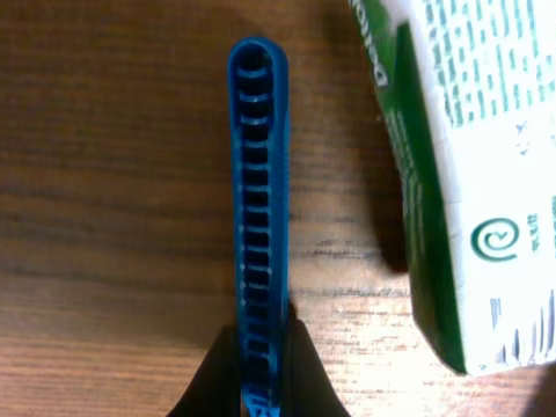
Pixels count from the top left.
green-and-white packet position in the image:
(504, 174)
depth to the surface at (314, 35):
79 millimetres
